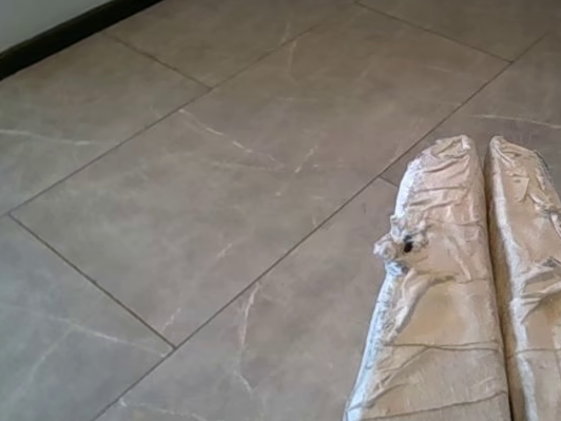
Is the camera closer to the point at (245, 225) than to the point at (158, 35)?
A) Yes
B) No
A

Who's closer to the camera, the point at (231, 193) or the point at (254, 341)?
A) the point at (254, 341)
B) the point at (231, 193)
A

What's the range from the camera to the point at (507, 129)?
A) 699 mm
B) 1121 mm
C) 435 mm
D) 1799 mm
B

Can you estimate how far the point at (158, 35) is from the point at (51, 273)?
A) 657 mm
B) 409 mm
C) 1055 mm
A

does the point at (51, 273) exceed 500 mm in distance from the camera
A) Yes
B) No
A

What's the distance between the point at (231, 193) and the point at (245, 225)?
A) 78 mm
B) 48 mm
A

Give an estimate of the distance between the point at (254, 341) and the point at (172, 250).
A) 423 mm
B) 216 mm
B

